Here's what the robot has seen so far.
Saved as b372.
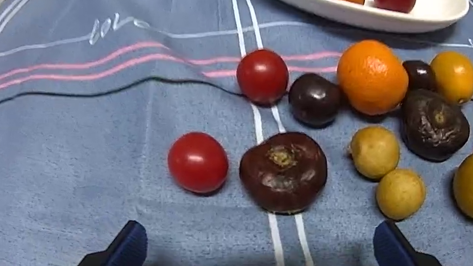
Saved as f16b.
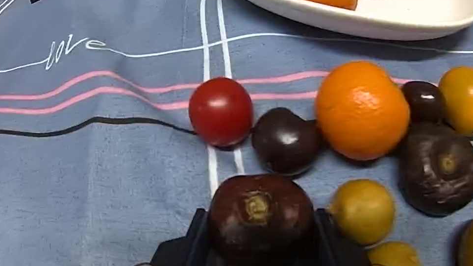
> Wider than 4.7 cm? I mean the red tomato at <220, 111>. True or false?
False
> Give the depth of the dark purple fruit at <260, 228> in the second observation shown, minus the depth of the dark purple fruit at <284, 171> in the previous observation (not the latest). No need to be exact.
-3 cm
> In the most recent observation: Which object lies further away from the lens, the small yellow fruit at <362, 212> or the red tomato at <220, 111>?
The red tomato
